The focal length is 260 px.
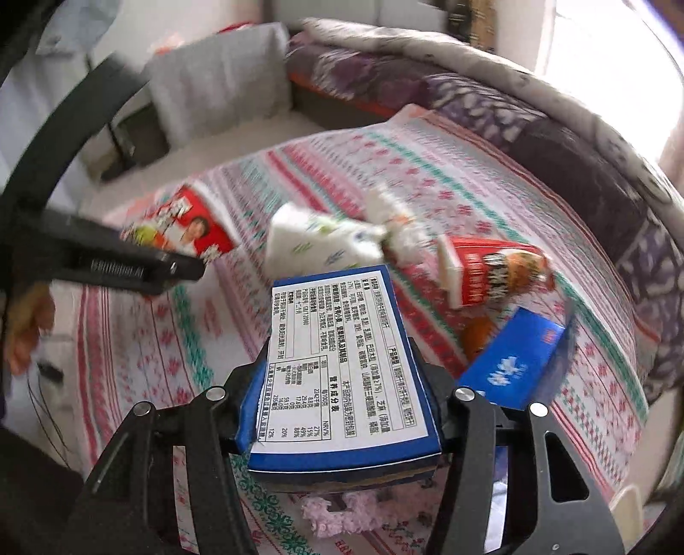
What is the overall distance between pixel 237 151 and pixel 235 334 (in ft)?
3.258

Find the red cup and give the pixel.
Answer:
(184, 226)

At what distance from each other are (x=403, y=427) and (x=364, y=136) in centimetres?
43.0

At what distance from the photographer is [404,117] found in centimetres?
47.9

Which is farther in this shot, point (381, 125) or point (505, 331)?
point (381, 125)

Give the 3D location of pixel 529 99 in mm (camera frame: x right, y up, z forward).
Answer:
(394, 377, 347)

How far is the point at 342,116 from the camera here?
2.792 ft

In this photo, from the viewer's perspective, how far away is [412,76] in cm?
49.7

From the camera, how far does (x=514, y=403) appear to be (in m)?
0.140

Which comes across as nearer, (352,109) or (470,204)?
(470,204)

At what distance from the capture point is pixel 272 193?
1.073 feet

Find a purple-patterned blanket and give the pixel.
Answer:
(556,141)

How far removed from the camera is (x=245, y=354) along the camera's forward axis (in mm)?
214

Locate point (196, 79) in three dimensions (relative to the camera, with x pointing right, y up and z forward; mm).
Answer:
(-673, 921, 805)

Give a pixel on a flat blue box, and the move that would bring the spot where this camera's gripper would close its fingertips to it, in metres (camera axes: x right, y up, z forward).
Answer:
[342,354], offset (-0.001, 0.008, -0.034)

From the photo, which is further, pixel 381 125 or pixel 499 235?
pixel 381 125

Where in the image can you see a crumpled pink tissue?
(340, 516)

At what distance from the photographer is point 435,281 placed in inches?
9.59

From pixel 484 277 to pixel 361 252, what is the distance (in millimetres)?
105

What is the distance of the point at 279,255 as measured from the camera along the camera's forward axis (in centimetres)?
22.8

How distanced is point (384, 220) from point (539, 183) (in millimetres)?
302
